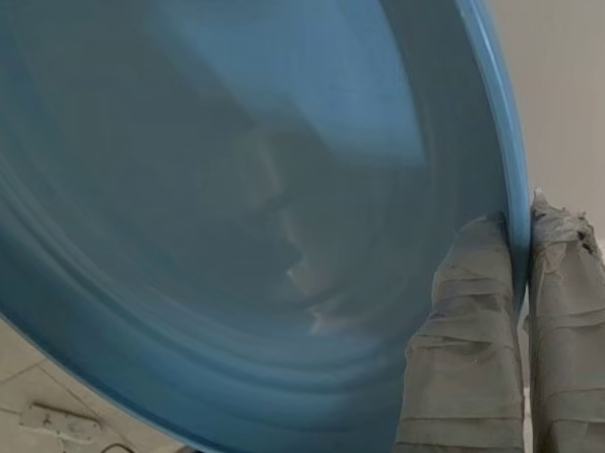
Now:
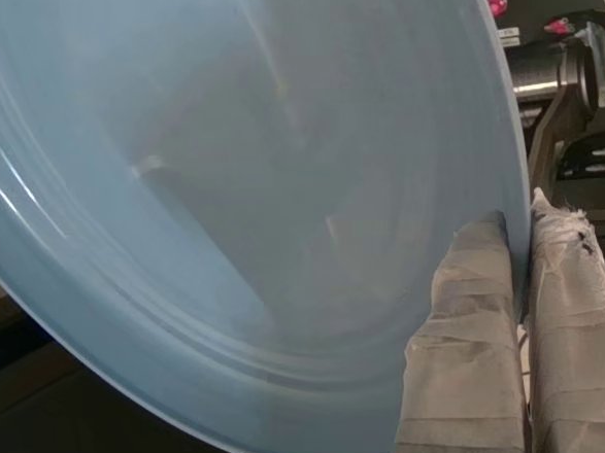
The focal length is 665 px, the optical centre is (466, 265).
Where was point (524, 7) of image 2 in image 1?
hidden
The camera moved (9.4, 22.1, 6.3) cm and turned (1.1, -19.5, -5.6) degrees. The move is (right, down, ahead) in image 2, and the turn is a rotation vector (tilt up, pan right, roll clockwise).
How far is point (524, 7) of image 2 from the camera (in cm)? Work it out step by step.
Match in image 1: hidden, so can't triangulate
Estimated depth ~ 85.4 cm
